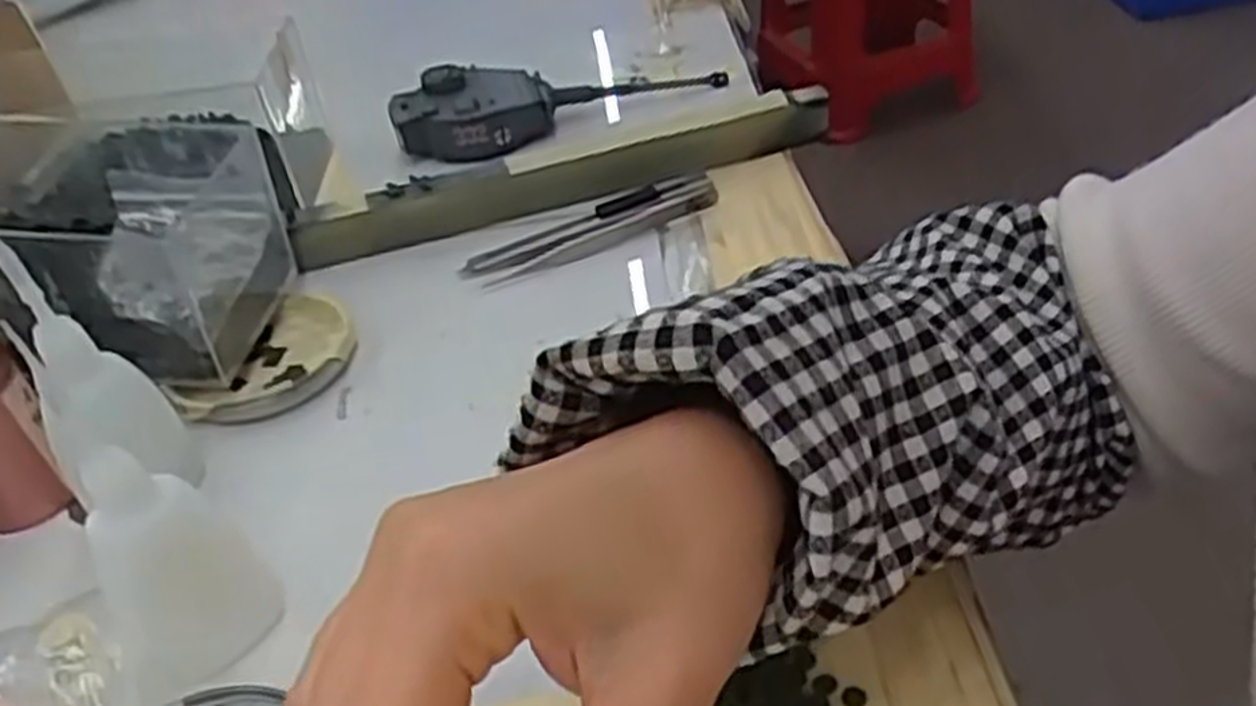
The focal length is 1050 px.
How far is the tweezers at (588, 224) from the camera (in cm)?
51.5
